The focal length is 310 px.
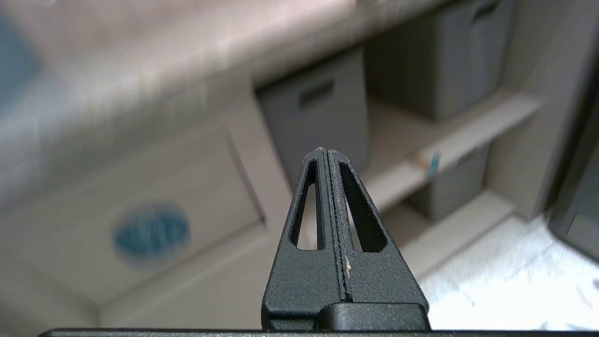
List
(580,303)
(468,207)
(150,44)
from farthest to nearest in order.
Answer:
1. (468,207)
2. (580,303)
3. (150,44)

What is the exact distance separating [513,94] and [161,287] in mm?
966

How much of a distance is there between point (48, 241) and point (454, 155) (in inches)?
32.67

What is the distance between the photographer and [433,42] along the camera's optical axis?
2.219ft

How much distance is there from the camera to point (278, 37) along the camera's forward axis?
33.0 centimetres

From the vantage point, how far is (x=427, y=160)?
0.807m

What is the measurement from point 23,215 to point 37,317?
0.140 meters

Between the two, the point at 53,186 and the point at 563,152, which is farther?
the point at 563,152

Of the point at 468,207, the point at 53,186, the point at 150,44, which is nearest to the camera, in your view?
the point at 53,186

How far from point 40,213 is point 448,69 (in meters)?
0.794

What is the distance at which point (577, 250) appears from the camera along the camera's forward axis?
0.874 metres

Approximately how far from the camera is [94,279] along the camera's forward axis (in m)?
0.371

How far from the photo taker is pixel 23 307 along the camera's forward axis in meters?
0.339

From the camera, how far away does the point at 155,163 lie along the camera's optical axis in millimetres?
341

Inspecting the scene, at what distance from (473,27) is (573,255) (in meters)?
0.705

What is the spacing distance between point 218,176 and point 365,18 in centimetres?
26.1

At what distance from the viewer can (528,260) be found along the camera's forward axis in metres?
0.902

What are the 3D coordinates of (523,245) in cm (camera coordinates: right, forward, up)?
(68.9, 93.7, -22.1)

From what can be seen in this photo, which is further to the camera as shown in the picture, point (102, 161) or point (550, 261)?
point (550, 261)

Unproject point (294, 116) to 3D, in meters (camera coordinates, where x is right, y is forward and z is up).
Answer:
(-0.010, 0.564, 0.105)

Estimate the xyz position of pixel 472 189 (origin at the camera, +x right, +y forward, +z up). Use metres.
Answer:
(0.575, 1.018, -0.053)

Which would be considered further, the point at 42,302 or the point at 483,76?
the point at 483,76

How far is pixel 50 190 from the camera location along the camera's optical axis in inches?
11.78
